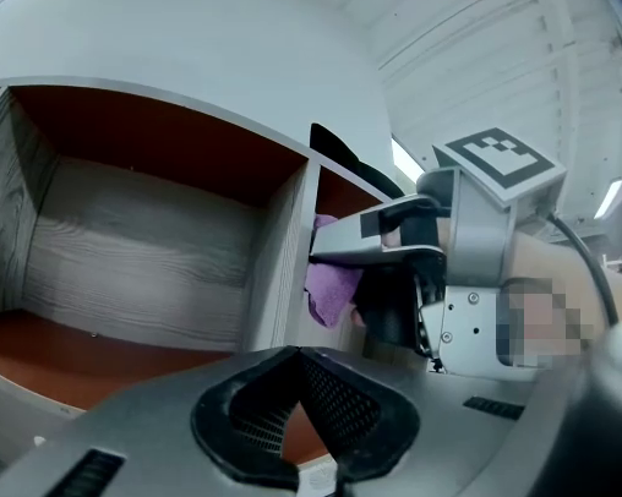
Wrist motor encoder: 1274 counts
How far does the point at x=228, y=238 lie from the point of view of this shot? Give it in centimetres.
Measured from the camera, the point at x=228, y=238 is 23 centimetres away.
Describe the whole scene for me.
A wide-angle view looks into a shelf unit with an empty compartment that has a pale wood-grain back and reddish-brown surfaces. On the right, a hand-held gripper device with a black and white square marker presses a purple cloth to the unit. The black-tipped jaws of another gripper are at the bottom, and a white ceiling with lights is at the upper right.
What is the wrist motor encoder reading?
The wrist motor encoder reads 1274 counts.
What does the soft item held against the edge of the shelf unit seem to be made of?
Fabric, perhaps towelling
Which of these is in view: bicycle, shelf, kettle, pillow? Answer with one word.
Shelf
